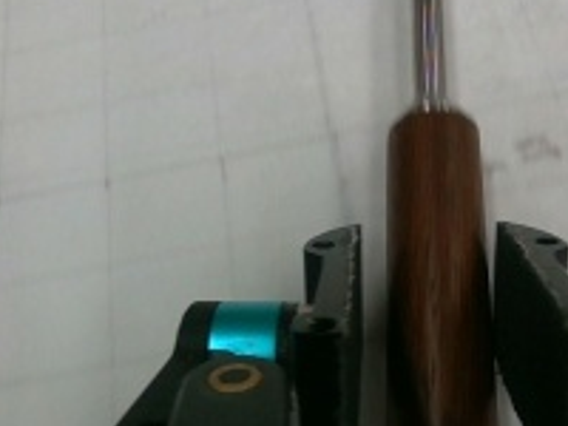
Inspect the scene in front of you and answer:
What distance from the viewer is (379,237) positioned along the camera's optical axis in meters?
0.12

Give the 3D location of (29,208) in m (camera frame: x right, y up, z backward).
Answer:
(-0.052, 0.001, -0.136)

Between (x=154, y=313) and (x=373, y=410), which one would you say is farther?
(x=154, y=313)

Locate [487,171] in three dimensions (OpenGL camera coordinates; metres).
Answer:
(0.041, 0.008, -0.120)

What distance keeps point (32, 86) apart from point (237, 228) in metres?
0.06

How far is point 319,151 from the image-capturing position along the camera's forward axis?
129 millimetres

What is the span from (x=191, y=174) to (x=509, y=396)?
0.08 meters

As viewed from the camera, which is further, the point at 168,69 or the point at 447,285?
the point at 168,69

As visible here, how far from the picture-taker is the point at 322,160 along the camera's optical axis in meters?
0.13

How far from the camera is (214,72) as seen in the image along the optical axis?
0.14 meters

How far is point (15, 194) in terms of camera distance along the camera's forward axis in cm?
13.8

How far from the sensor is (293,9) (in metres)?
0.15

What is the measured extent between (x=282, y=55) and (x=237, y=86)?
1.3 cm

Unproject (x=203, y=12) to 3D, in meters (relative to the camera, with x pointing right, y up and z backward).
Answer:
(-0.018, 0.047, -0.151)

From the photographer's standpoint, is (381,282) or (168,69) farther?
(168,69)

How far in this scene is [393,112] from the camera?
13.0 cm

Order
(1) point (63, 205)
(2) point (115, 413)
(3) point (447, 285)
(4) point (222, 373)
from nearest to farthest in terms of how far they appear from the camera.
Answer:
(4) point (222, 373), (3) point (447, 285), (2) point (115, 413), (1) point (63, 205)

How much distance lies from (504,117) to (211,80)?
0.06 meters

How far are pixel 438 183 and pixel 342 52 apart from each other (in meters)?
0.06

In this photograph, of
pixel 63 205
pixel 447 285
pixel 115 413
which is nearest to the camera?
pixel 447 285

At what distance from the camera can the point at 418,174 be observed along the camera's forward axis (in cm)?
9.7

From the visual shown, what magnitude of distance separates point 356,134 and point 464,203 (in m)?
0.04

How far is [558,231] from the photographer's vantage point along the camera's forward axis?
11.2 centimetres
